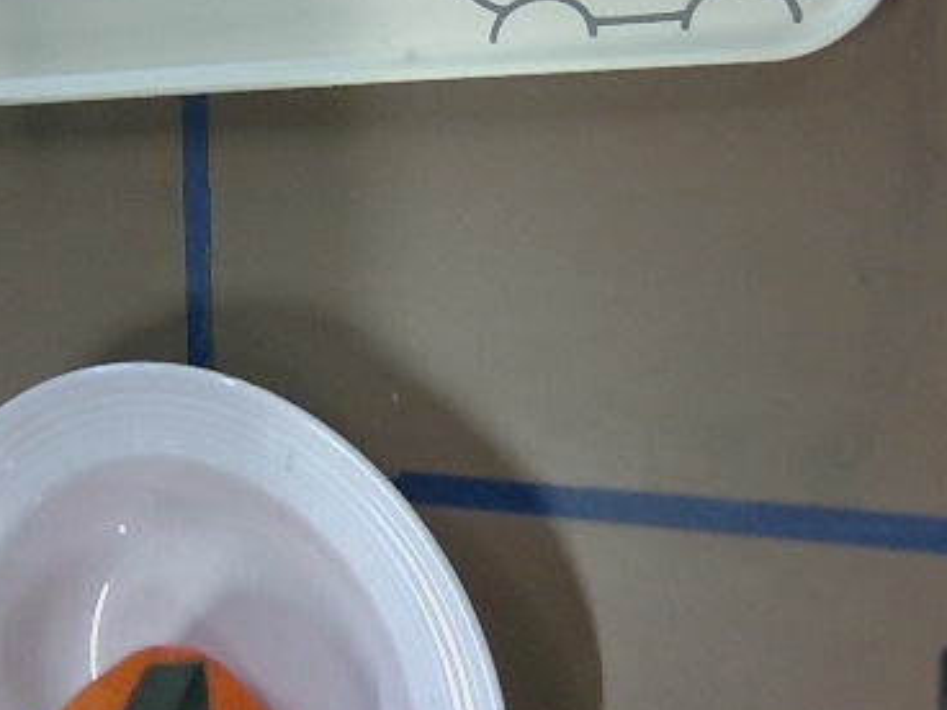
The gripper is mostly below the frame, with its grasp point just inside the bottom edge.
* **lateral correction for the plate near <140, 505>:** left
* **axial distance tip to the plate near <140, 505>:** 0.217 meters
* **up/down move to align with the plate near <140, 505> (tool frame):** 0.048 meters down
